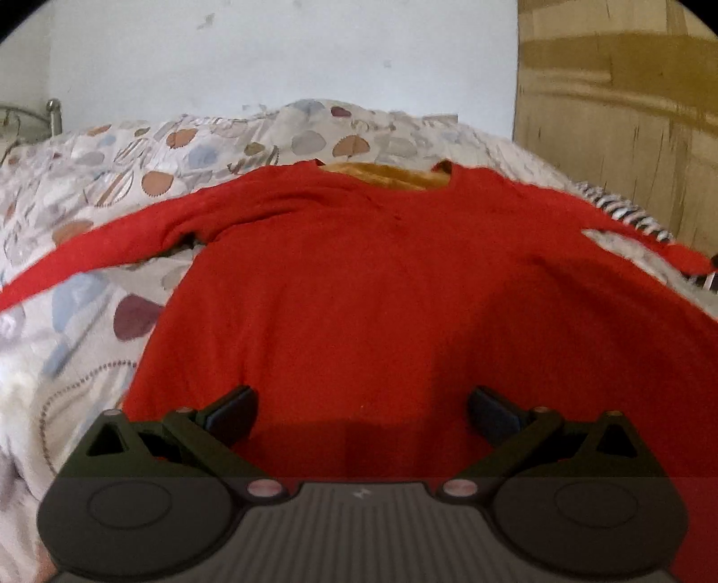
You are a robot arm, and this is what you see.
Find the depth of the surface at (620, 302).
5.9 inches
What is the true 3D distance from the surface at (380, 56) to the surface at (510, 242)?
49.8 inches
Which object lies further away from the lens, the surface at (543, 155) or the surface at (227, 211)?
The surface at (543, 155)
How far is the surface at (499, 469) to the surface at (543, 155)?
53.2 inches
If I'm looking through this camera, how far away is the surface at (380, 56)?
40.9 inches
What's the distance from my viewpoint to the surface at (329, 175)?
12.3 inches
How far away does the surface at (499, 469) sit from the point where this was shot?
2.6 inches
